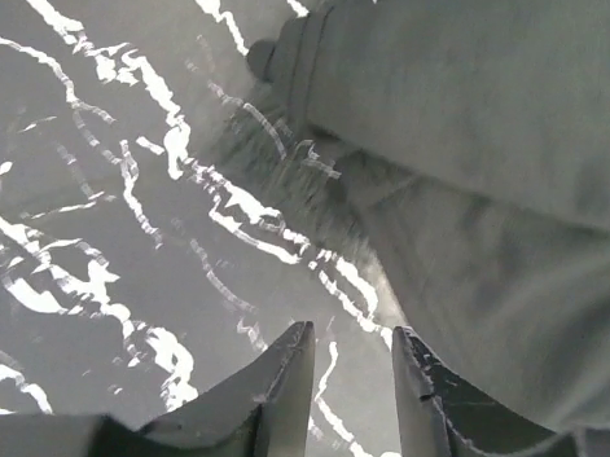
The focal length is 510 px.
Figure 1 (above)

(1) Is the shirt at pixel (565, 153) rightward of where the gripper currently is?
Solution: Yes
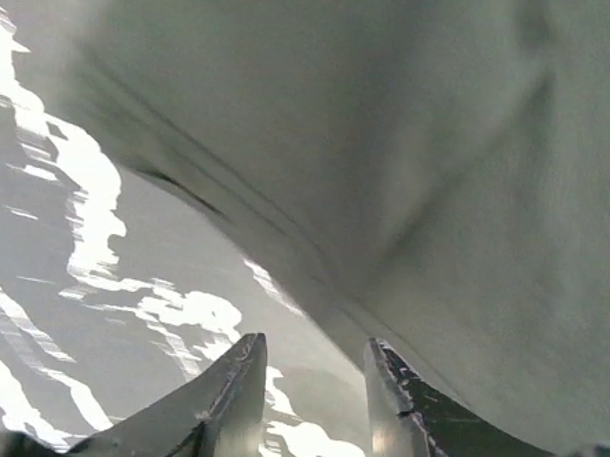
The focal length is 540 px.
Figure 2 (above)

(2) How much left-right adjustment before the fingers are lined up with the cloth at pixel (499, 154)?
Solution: 55 mm right
